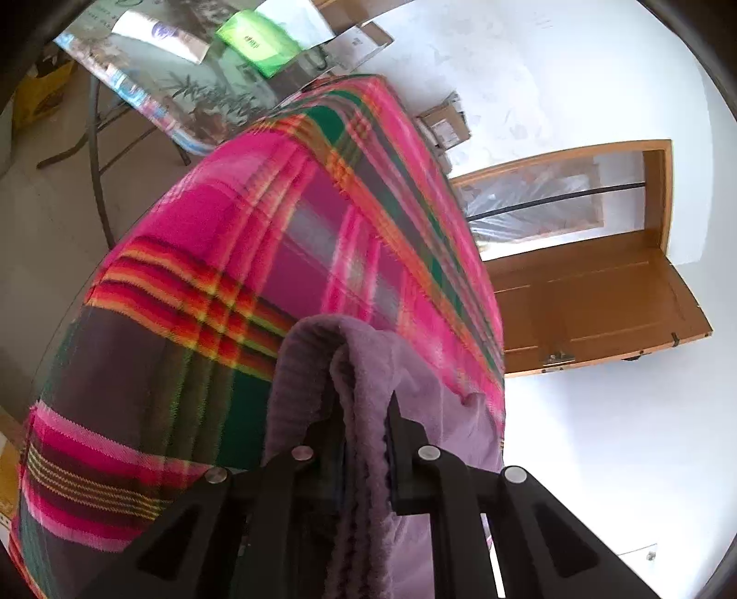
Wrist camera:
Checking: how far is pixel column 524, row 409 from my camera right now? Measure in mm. The camera is 1404 mm from pixel column 524, row 409.
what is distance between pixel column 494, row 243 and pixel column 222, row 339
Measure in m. Looks like 2.186 m.
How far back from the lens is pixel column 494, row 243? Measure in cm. It's roughly 192.8 cm from the lens.
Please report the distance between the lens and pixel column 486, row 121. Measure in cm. Roughly 100.6 cm.
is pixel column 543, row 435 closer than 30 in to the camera No
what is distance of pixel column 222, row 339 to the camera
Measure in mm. 95 mm or so.
